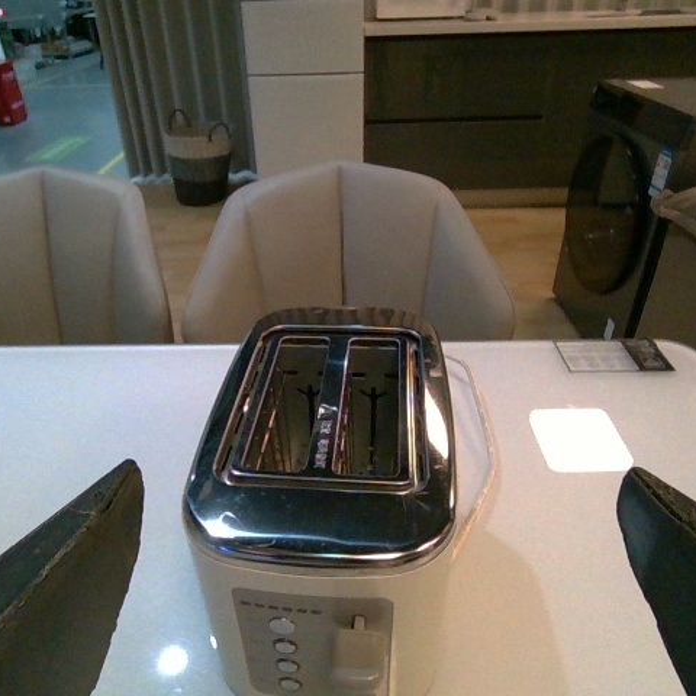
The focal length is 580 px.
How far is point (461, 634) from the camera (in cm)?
43.9
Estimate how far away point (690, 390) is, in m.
0.695
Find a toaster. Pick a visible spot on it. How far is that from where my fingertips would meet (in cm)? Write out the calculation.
Where the fingertips would meet: at (377, 484), depth: about 10.0 cm
Toaster: at (321, 489), depth: about 31.0 cm
Forward = object depth - fingertip depth = 31.0 - 10.0 = 21.0 cm
Right of the fingertips: about -1.4 cm
Down from the fingertips: about 5.0 cm
Straight-line distance = sqrt(forward^2 + right^2 + down^2) = sqrt(21.0^2 + (-1.4)^2 + 5.0^2) = 21.6 cm
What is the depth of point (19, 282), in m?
0.968
